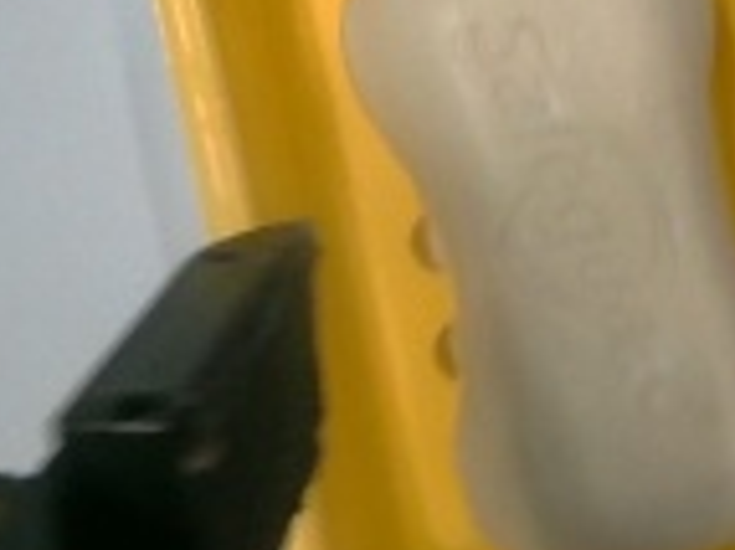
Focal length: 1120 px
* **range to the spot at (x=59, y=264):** 0.187 m
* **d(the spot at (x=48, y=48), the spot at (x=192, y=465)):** 0.130 m
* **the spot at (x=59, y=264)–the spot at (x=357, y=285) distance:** 0.051 m
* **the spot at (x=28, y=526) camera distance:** 0.069 m
